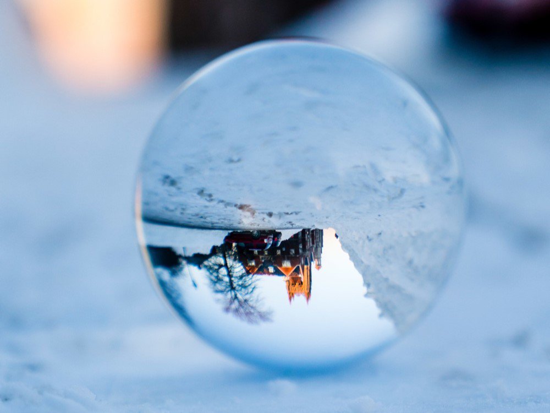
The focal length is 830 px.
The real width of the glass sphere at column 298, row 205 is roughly 8.0 centimetres.
